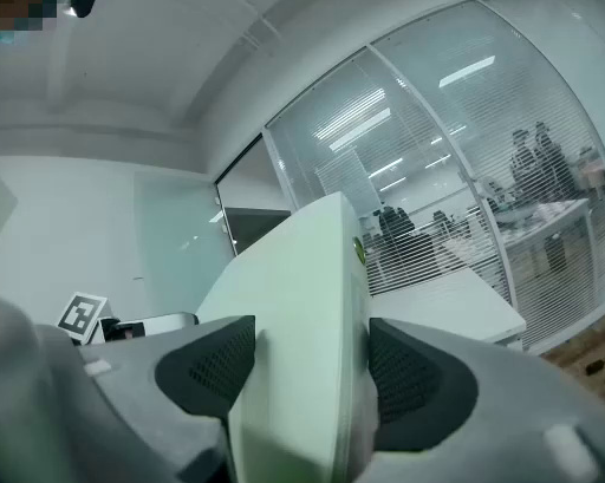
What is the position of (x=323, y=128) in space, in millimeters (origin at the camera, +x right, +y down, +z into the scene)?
(137, -788, 1101)

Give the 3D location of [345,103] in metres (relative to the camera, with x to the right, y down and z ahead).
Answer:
(0.280, -0.925, 0.985)

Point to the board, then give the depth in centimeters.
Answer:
[297, 288], 10.6 centimeters

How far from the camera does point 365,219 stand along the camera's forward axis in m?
1.035

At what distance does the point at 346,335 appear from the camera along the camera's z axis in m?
0.073

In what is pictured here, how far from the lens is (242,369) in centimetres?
7.8

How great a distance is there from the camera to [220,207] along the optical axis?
187.8cm

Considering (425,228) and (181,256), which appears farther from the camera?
(181,256)

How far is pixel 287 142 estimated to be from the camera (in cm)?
127.8

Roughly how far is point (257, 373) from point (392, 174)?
1.087 meters

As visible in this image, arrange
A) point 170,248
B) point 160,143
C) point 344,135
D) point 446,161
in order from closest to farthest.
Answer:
point 446,161 → point 344,135 → point 170,248 → point 160,143

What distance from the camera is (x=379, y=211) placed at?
3.224ft

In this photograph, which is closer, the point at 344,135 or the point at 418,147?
the point at 418,147

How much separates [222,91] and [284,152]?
1.455 m

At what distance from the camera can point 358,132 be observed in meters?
0.978

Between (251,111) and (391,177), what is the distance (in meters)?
1.438

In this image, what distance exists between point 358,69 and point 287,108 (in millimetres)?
621

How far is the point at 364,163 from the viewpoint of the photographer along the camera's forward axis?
990 millimetres
